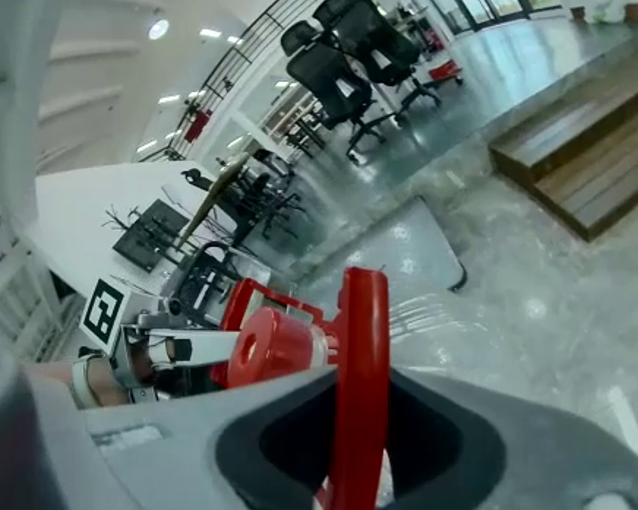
Comparing how far the point at x=365, y=171 and the grey cart at x=411, y=252 are from the camera, the nearer is the grey cart at x=411, y=252.
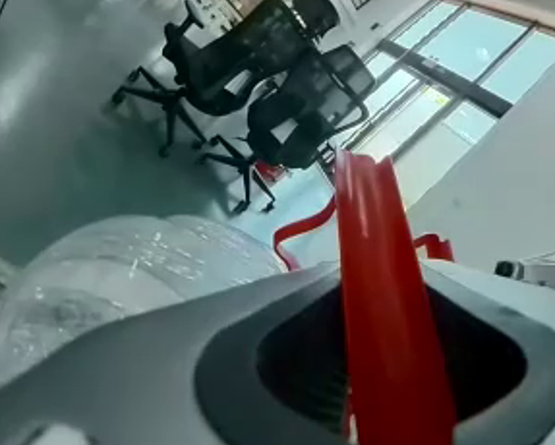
Comparing how far the point at x=451, y=207 and the point at x=134, y=167 are from the camera, the nearer is the point at x=134, y=167.
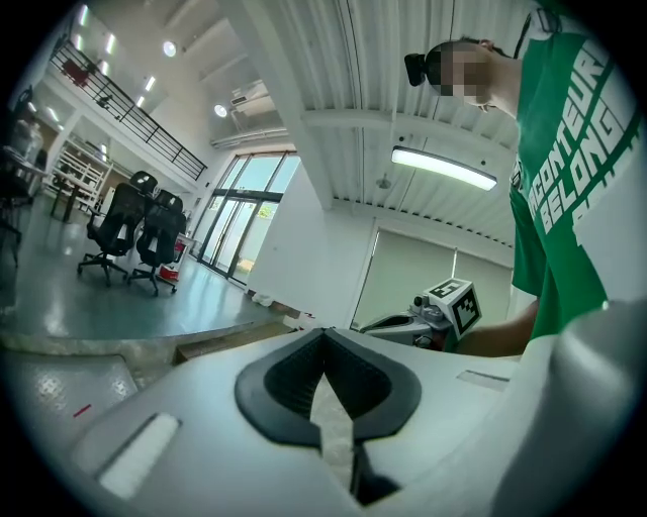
Comparing how far the point at x=326, y=174 and the point at x=285, y=271 are from the camera, the nearer is the point at x=326, y=174.
